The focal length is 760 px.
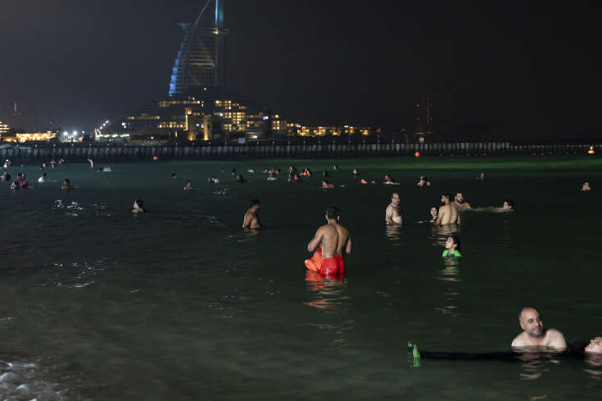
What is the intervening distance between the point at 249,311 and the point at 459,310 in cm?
376

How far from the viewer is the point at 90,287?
16.1m

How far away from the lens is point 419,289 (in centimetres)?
1574

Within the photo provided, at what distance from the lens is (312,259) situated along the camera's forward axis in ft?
56.3

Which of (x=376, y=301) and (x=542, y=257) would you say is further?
(x=542, y=257)

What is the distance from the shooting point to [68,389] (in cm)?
924

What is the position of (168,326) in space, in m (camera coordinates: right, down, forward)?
(-2.18, 2.06, 12.59)

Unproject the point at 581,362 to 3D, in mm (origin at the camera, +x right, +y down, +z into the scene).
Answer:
(3728, 2148, 10235)

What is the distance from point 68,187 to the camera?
1778 inches

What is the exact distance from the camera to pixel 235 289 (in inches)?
624

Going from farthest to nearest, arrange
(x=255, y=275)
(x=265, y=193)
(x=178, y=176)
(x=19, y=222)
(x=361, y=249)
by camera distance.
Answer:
(x=178, y=176) > (x=265, y=193) > (x=19, y=222) > (x=361, y=249) > (x=255, y=275)

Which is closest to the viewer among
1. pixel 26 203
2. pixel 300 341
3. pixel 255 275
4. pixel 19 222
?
pixel 300 341

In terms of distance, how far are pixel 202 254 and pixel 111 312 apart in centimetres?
732

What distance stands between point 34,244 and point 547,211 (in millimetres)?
22364

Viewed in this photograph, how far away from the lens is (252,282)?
16662 mm

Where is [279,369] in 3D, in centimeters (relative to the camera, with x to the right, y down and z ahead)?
(-28, 222, 1011)

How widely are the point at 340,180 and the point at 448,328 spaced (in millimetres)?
49933

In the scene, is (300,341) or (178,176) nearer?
(300,341)

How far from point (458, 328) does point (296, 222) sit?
57.1ft

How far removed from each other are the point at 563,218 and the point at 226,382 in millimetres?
24590

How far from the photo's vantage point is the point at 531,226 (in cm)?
2815

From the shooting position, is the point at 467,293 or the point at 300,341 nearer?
the point at 300,341

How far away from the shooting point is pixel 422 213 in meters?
33.2
